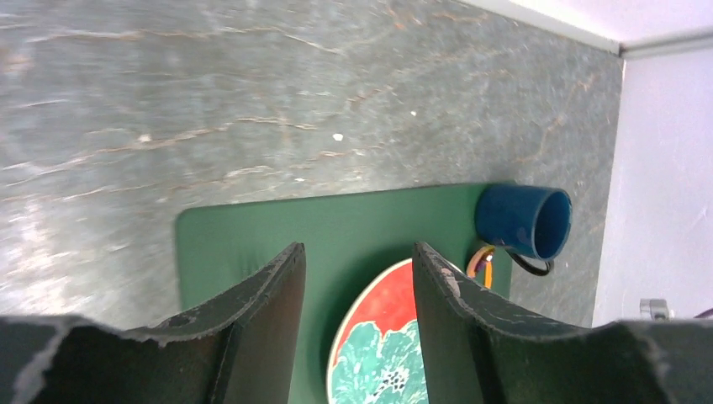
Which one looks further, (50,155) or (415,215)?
(415,215)

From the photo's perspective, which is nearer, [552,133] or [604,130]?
[552,133]

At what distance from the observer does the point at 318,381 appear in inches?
14.58

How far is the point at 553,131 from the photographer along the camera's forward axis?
1.850 ft

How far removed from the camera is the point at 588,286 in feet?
2.422

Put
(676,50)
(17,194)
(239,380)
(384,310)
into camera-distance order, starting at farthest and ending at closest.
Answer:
(676,50)
(384,310)
(17,194)
(239,380)

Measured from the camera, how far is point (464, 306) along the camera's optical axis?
0.271 feet

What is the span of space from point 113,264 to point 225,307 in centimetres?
22.3

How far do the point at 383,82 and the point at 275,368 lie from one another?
0.316 meters

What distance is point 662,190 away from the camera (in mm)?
678

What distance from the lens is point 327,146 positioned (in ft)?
1.102

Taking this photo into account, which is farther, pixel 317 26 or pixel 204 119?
pixel 317 26

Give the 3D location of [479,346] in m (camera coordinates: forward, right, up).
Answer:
(0.065, 0.021, -0.026)

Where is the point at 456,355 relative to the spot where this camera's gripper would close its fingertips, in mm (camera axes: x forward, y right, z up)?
(-69, 23, -15)

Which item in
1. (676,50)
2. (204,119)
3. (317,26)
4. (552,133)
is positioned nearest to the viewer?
(204,119)

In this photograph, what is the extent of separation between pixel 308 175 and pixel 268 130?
5.4cm

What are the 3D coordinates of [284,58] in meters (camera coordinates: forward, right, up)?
(0.300, -0.065, 0.120)

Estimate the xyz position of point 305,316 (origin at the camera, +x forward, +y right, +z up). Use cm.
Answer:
(35.0, -5.5, -10.9)

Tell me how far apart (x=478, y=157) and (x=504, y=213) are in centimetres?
7.8

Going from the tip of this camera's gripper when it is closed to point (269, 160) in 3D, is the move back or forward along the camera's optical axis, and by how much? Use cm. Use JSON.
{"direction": "forward", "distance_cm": 15.6}

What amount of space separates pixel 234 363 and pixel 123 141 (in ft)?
0.782

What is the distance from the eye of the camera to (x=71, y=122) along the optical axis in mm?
227

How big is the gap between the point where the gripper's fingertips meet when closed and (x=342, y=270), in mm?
223

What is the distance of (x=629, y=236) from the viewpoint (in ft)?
2.398

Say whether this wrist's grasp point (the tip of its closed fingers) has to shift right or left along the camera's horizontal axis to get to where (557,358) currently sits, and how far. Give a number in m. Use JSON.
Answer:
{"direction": "right", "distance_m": 0.026}

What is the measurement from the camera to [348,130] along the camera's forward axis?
0.346 m

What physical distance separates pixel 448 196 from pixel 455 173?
3.0 cm
